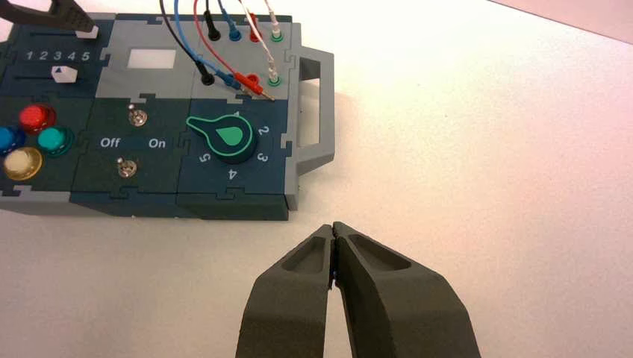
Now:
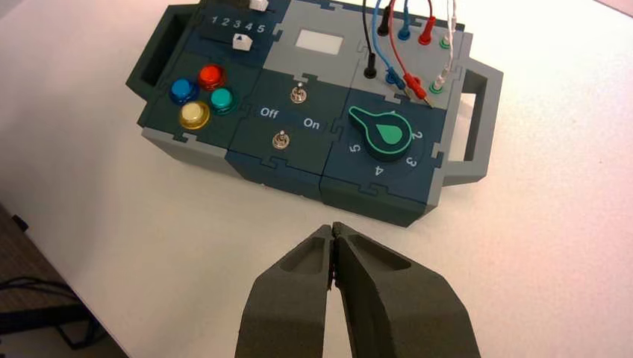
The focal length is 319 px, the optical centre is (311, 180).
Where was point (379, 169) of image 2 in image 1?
[233, 172]
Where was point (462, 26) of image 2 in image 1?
[289, 17]
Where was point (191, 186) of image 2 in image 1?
[57, 238]
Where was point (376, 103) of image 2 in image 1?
[219, 108]
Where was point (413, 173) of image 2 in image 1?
[265, 168]
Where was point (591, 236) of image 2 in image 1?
[451, 182]
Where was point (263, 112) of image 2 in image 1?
[104, 143]
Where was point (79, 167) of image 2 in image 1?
out of view
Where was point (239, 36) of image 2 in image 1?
[58, 69]
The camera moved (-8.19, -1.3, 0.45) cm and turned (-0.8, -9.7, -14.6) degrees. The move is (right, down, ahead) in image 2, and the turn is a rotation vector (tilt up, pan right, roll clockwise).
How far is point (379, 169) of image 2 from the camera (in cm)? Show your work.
In image 1: (233, 172)
Lens distortion: small
Without the rotation = (233, 172) rotated by (0.8, 9.7, 14.6) degrees = (293, 156)
Parallax in x = 293 - 379 = -86 px
Pixels from centre = 293 - 311 = -18 px
Depth = (focal length × move right - pixels from centre × move ahead) / parallax = (319 × (-8.19) - (-18) × 0.45) / (-86) = (-2612.61 - (-8.1)) / (-86) = -2604.51 / (-86) = 30.3 cm
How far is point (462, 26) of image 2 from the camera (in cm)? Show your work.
In image 1: (289, 17)
Lens distortion: small
Without the rotation = (289, 17) rotated by (0.8, 9.7, 14.6) degrees = (386, 16)
Parallax in x = 386 - 462 = -76 px
Pixels from centre = 386 - 311 = 75 px
Depth = (focal length × move right - pixels from centre × move ahead) / parallax = (319 × (-8.19) - 75 × 0.45) / (-76) = (-2612.61 - 33.75) / (-76) = -2646.36 / (-76) = 34.8 cm
